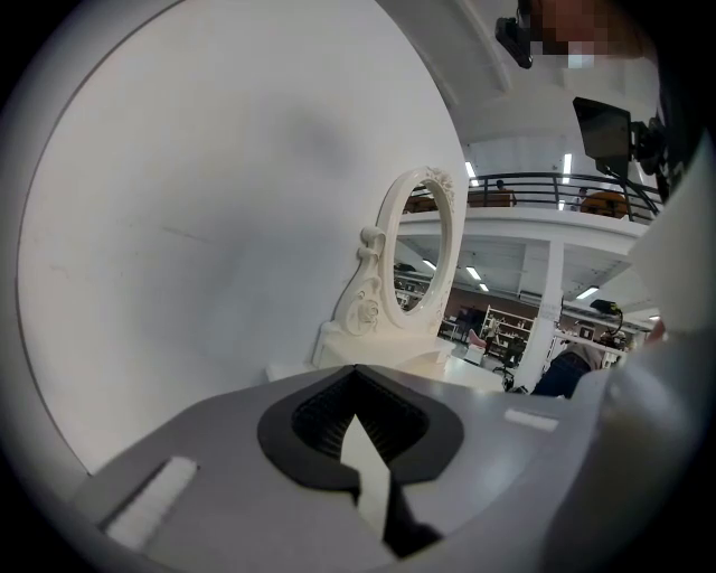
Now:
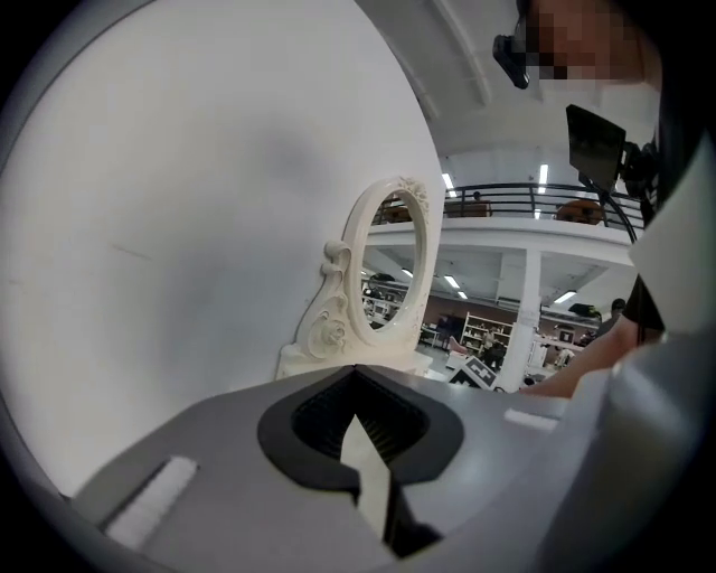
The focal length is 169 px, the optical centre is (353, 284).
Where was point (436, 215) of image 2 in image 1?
[461, 204]
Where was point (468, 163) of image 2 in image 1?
[490, 152]
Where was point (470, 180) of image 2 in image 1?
[493, 169]
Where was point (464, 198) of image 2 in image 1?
[487, 187]
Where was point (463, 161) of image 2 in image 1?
[485, 149]
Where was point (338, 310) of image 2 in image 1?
[373, 291]
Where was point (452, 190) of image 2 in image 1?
[474, 179]
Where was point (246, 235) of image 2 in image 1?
[293, 219]
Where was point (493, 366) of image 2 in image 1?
[512, 361]
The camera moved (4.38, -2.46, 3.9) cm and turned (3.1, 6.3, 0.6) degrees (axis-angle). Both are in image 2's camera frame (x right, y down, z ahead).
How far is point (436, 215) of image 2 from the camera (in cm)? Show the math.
In image 1: (461, 204)
Lens distortion: too large to triangulate
Estimated depth ≈ 98.7 cm
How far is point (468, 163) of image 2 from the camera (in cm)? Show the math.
In image 1: (490, 152)
Lens distortion: too large to triangulate
Estimated depth ≈ 343.5 cm
